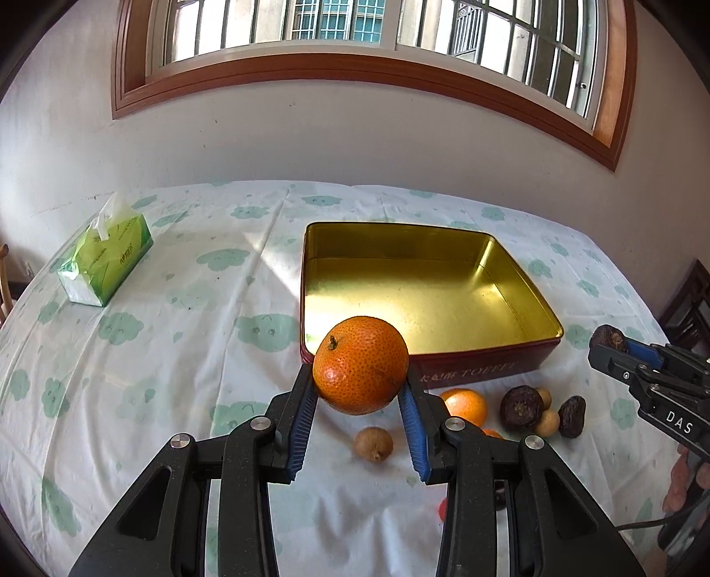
Which object has the greater depth, the orange mandarin at (360, 365) or the red toffee tin at (484, 369)?
red toffee tin
Figure out whether the spot at pixel (319, 422) or the spot at pixel (376, 135) is nearer the camera.
spot at pixel (319, 422)
Taking depth into account, what's the distance between the red toffee tin at (484, 369) and the spot at pixel (296, 427)? Use m.
0.176
i need the depth for the spot at pixel (296, 427)
Use m.
0.080
Identify whichever of the spot at pixel (421, 302) and the spot at pixel (161, 171) lies farther from the camera.
spot at pixel (161, 171)
What is the distance between the camera and the spot at pixel (294, 281)? Use m.
0.291
Along the viewing direction, how far away is the spot at pixel (370, 100)? Use m.
0.494
